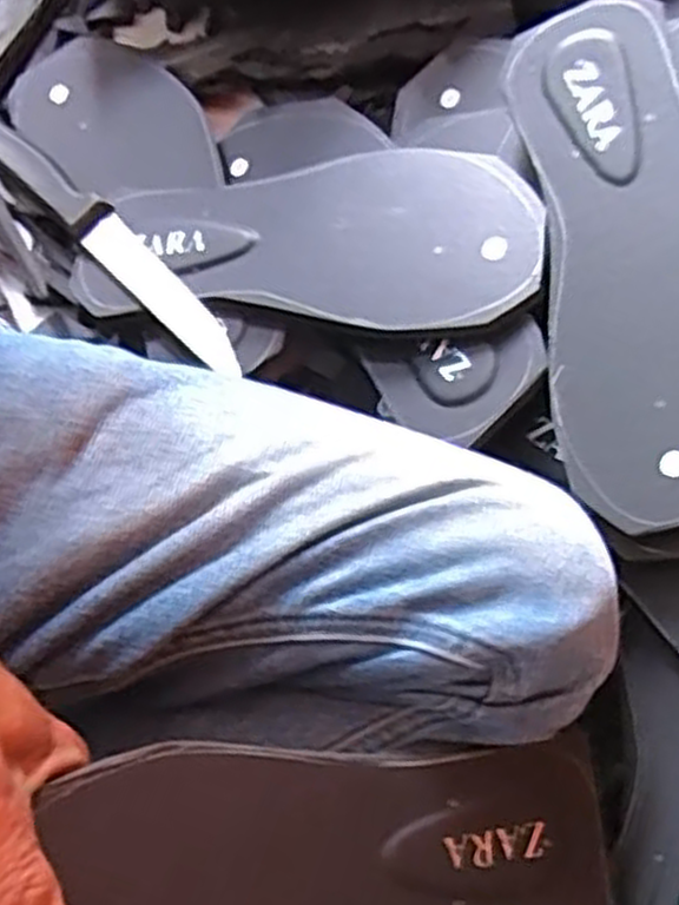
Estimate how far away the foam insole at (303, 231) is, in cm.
46.1
